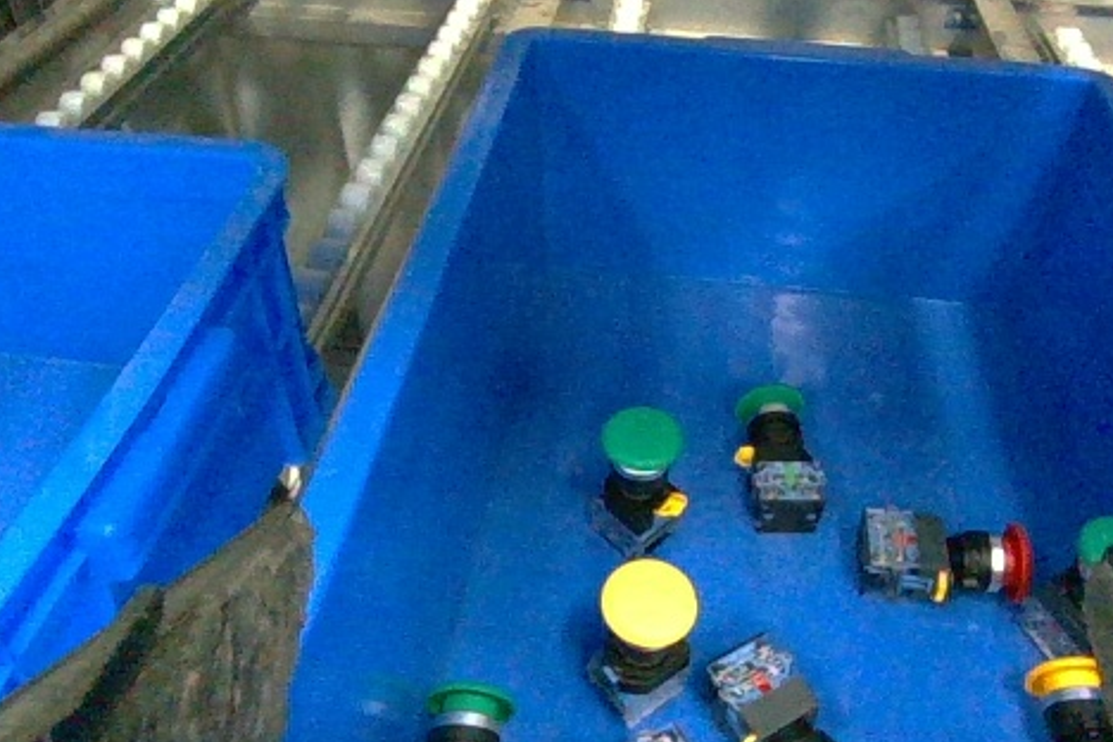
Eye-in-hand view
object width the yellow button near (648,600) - 4.2 cm.
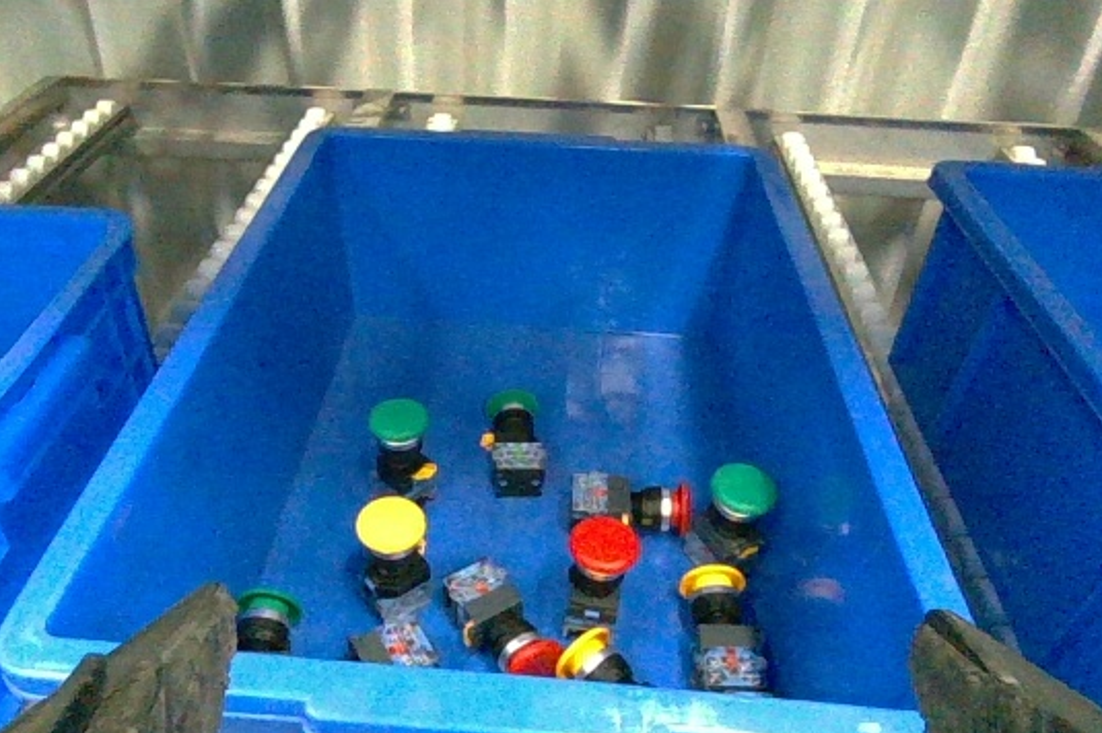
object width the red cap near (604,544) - 3.9 cm.
